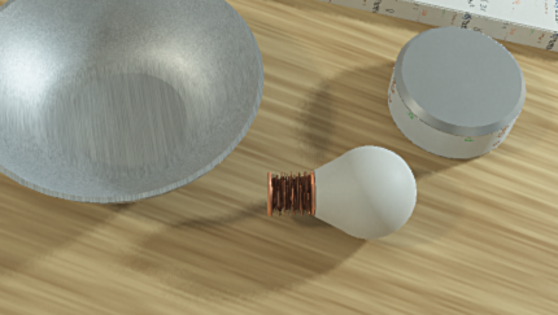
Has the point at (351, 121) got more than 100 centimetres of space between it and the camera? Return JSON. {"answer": false}
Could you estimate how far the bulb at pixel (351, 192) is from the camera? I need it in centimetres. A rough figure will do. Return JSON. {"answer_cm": 38}
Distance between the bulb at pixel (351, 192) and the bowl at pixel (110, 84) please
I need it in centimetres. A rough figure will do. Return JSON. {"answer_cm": 18}
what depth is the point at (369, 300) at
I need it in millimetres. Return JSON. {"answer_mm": 397}
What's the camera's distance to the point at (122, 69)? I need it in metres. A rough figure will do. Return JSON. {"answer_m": 0.47}
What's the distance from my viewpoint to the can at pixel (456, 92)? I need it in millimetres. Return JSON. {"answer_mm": 430}
